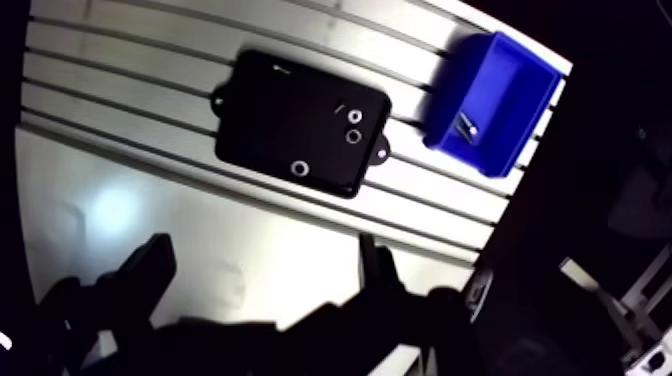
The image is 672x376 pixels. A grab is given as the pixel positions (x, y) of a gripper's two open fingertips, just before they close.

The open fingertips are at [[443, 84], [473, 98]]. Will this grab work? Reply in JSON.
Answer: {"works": true}

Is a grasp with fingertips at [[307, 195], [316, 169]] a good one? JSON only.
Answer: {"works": true}

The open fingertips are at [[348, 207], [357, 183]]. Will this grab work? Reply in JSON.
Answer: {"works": false, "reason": "finger_hits_object"}

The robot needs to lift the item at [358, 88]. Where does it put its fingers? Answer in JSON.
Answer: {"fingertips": [[306, 105], [321, 60]]}

